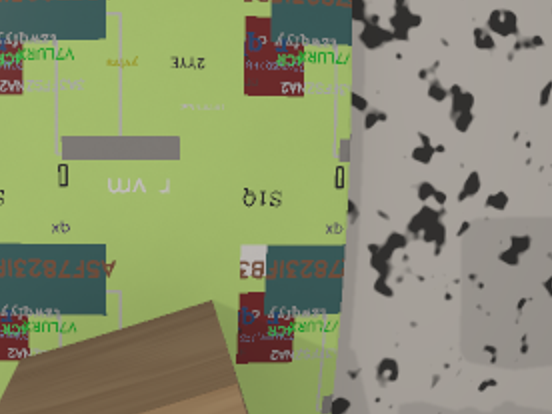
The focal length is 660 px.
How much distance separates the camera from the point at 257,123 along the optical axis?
17.1 centimetres

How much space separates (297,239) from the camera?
17.8 centimetres

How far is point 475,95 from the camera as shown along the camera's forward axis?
0.638 feet

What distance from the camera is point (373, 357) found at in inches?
7.91

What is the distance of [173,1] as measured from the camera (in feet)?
0.53

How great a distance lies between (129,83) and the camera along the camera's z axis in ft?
0.54

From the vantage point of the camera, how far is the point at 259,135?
17.2cm

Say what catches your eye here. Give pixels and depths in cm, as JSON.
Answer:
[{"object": "book", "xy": [97, 209], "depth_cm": 16.6}]
